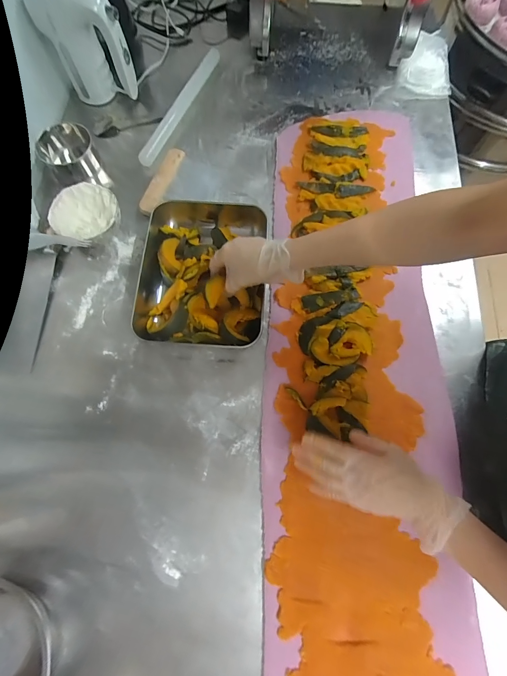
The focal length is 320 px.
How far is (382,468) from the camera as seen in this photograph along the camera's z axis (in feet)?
1.218

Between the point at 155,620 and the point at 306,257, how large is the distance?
0.500m

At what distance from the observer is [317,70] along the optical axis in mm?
704

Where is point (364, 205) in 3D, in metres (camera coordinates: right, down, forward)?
(0.203, -0.241, 0.588)

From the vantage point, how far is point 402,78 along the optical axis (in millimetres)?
684

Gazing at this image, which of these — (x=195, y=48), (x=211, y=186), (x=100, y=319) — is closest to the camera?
(x=100, y=319)

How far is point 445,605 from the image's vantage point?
410mm

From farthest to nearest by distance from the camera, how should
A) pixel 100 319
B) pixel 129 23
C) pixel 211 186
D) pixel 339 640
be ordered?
pixel 129 23 → pixel 211 186 → pixel 100 319 → pixel 339 640

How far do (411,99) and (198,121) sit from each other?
0.455m

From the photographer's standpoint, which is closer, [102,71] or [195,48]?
[102,71]

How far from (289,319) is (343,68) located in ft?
1.991

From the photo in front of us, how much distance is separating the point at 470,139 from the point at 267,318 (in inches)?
34.67

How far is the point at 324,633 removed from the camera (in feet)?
1.304

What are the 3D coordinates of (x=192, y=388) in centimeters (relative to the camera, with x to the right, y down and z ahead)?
(-9.4, 7.7, 49.6)

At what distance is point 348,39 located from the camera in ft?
2.408

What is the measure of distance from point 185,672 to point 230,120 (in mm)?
907

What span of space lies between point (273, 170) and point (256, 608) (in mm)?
705

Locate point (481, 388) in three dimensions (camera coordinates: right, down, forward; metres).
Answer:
(0.350, 0.078, 0.496)

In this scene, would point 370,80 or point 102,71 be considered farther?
point 370,80

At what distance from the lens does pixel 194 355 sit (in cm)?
51.2

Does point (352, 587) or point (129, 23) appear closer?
point (352, 587)

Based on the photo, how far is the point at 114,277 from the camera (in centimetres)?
55.0

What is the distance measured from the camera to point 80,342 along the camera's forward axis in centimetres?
51.6
